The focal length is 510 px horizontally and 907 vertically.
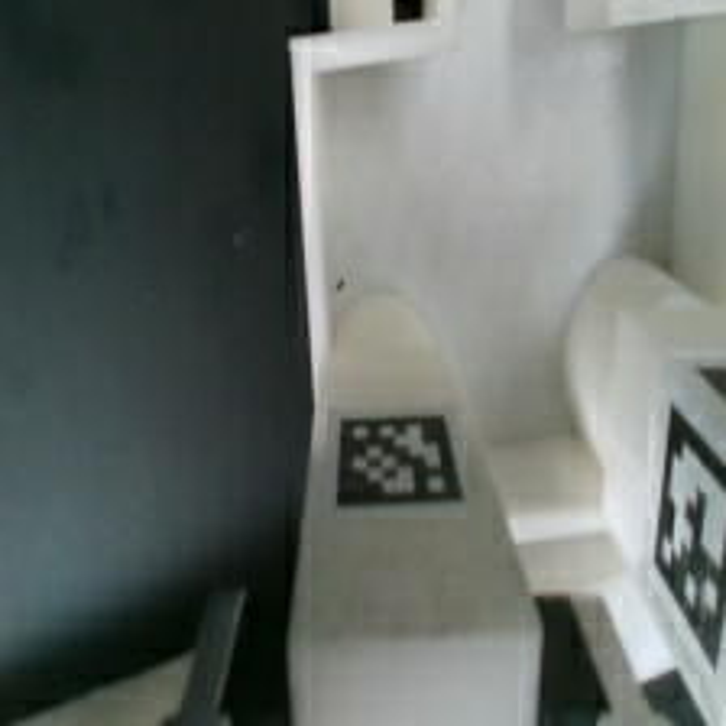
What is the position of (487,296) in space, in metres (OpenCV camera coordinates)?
(0.034, -0.010, 0.144)

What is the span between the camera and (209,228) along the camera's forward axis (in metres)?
0.142

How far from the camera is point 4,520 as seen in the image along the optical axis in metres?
0.157

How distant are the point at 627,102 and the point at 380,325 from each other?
75 millimetres

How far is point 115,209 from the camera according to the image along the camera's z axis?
0.462ft

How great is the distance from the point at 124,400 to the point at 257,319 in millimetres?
42

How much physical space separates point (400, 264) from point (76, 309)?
0.302 feet

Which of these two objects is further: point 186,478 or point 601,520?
point 186,478

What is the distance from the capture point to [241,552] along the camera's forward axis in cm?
16.0

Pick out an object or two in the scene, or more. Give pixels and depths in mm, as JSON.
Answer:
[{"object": "leg", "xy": [397, 455], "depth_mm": 81}]

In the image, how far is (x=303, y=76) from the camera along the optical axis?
103 mm

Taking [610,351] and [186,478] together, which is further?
[186,478]

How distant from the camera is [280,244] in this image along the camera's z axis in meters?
0.143

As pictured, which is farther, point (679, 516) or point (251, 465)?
point (251, 465)

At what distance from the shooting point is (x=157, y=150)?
138 mm

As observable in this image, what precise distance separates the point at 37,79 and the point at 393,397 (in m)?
0.110

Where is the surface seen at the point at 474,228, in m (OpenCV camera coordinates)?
(0.029, -0.020, 0.141)

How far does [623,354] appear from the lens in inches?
4.58
